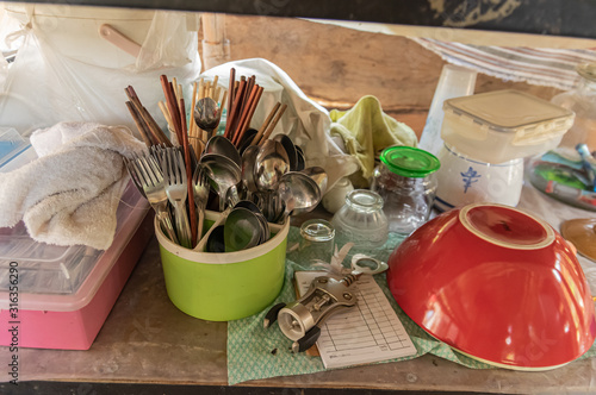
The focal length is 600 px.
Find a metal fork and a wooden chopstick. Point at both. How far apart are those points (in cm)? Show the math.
Metal fork: pixel (177, 190), depth ≈ 66.8 cm
Wooden chopstick: pixel (188, 173), depth ≈ 67.4 cm
Gap in the image plane ≈ 2.4 cm
Depth gap = 67.4 - 66.8 = 0.6 cm
Total distance = √(gap in the image plane² + depth gap²) = √(2.4² + 0.6²) = 2.5 cm
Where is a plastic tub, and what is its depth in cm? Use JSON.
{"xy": [503, 125], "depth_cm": 82.3}
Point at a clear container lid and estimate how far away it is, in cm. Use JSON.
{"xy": [509, 111], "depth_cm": 87.4}
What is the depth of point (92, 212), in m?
0.668
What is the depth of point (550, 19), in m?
0.463
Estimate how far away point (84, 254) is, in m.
0.670
